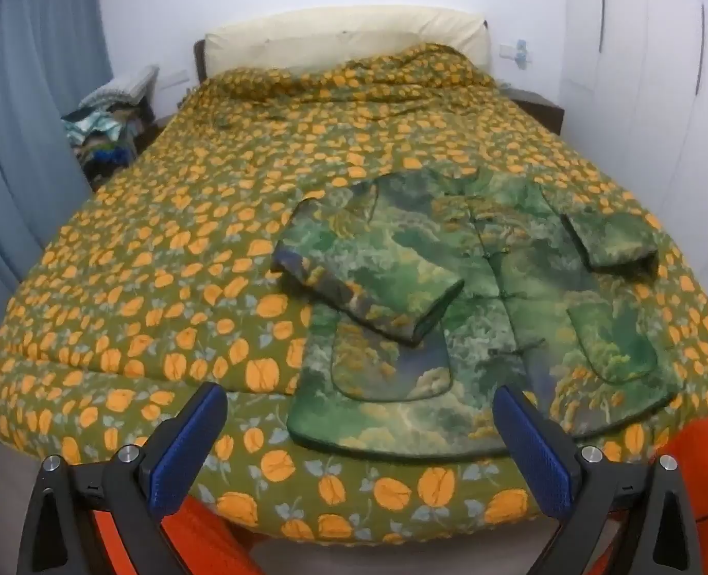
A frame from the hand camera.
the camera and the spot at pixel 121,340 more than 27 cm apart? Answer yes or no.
Yes.
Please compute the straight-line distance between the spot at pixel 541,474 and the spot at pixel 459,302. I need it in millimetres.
~342 mm.
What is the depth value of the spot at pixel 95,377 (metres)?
~0.343 m.
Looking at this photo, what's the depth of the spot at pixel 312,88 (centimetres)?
~124.6 cm.
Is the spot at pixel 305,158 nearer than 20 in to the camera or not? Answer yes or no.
No.
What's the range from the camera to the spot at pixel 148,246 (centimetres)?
~56.0 cm.
